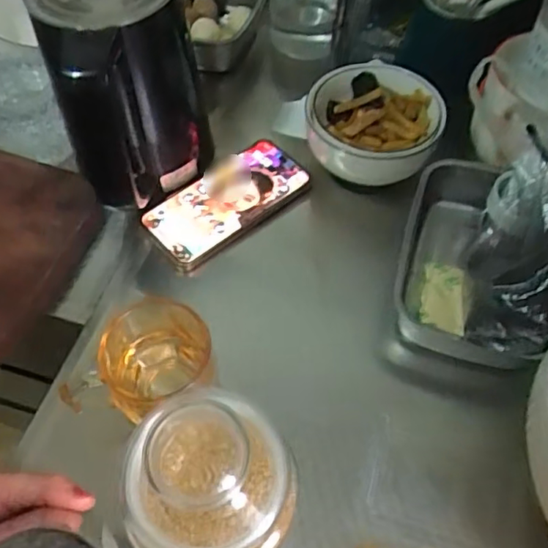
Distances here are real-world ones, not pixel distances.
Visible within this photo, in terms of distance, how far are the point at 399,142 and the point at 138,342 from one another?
0.293 m

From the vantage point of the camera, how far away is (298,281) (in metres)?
1.045

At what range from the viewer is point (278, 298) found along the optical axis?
41.98 inches

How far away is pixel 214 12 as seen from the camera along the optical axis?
70.9cm

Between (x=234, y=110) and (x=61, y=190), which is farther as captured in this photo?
(x=234, y=110)

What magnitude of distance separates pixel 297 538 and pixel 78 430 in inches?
7.37

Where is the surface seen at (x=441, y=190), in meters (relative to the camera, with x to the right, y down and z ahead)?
(0.157, -0.078, 0.542)

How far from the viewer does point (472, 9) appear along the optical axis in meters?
0.564

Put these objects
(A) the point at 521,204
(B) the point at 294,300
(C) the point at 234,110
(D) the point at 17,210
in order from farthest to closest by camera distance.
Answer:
(B) the point at 294,300, (C) the point at 234,110, (D) the point at 17,210, (A) the point at 521,204

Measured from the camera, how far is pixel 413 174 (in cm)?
52.9

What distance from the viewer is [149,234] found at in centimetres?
53.3

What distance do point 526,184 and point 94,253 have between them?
380 millimetres

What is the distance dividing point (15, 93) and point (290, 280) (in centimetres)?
58.2

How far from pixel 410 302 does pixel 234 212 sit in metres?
0.180

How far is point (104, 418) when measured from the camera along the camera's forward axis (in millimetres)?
452

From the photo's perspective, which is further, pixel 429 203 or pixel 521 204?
pixel 429 203

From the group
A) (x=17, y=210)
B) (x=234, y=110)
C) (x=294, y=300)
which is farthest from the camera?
(x=294, y=300)

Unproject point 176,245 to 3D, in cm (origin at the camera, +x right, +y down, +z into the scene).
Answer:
(-8.7, -2.5, 51.8)

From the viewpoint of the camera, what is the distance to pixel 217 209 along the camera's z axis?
540 millimetres

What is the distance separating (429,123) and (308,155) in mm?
117

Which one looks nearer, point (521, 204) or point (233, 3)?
point (521, 204)

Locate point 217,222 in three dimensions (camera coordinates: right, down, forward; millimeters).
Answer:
(-53, -48, 537)

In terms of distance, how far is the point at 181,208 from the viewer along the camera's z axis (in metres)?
0.543
